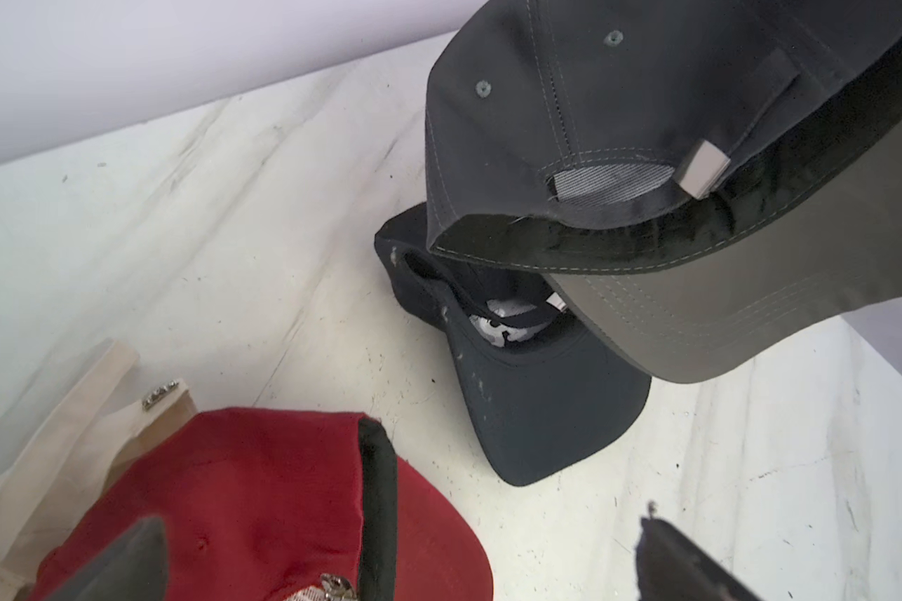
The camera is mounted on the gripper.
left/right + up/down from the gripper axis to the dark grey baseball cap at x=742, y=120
Right by 13.4 cm / up by 5.6 cm.
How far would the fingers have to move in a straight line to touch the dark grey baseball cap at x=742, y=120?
19.6 cm.
